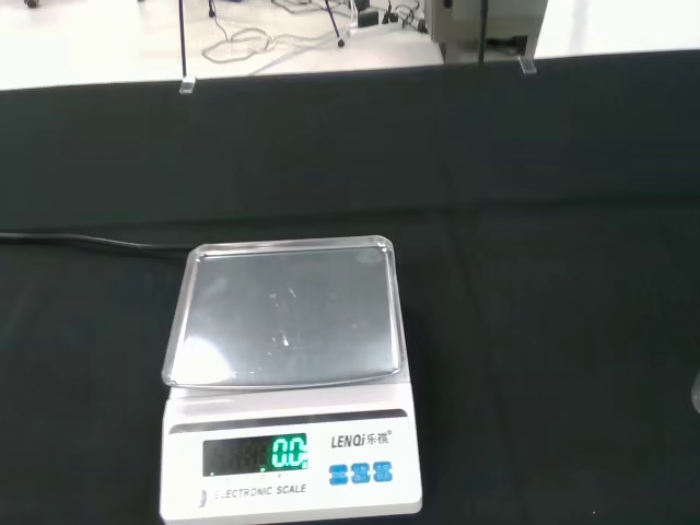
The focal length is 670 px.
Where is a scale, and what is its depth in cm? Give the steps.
Location: (290, 416)
Edge pixels: (171, 387), (409, 375)
Apparent span = √((409 − 171)² + (387 − 375)²) = 238 px
Physical span ≈ 18.2 cm
Distance = focal length × physical span ÷ apparent span = 670 × 18.2 ÷ 238 = 51.2 cm
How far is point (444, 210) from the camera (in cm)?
74.8
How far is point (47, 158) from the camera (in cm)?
84.5
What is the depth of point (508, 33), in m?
2.44
